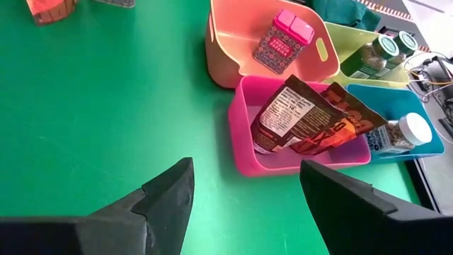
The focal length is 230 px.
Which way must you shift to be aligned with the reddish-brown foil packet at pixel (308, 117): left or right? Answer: right
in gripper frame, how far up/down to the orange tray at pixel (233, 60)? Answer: 3.5 centimeters up
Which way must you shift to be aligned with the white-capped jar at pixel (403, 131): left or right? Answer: right
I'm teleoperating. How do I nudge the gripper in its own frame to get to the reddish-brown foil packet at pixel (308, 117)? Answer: 8.1 centimeters to the right; 2.6 centimeters down; 16.2 centimeters forward
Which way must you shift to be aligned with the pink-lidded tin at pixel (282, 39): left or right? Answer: right
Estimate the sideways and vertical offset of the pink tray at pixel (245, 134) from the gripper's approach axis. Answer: 0.7 centimeters to the right; 4.7 centimeters down
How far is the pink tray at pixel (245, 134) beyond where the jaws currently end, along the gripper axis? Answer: 15.8 centimeters
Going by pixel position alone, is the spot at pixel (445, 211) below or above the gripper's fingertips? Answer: below
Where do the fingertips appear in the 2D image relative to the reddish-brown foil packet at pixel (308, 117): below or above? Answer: below
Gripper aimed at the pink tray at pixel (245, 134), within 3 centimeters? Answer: no
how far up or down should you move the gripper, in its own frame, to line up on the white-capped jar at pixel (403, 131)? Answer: 5.6 centimeters down
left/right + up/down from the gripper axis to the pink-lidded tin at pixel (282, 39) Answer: 6.9 centimeters to the right; 6.1 centimeters up
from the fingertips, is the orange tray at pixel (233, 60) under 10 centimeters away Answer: no
